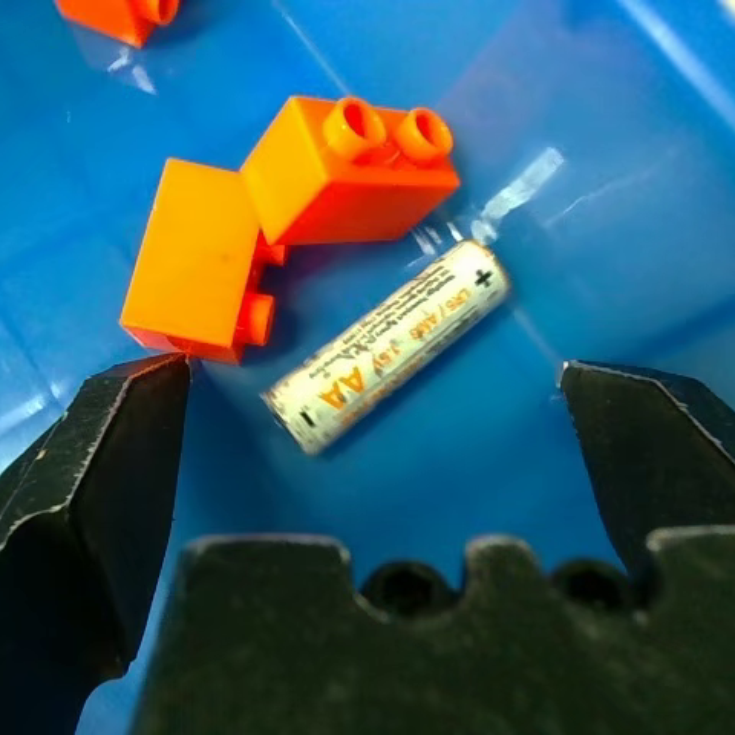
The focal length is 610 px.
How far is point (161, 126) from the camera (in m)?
0.122
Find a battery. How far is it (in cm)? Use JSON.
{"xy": [386, 345], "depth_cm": 10.1}
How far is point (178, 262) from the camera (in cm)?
10.0
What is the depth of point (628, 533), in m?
0.082
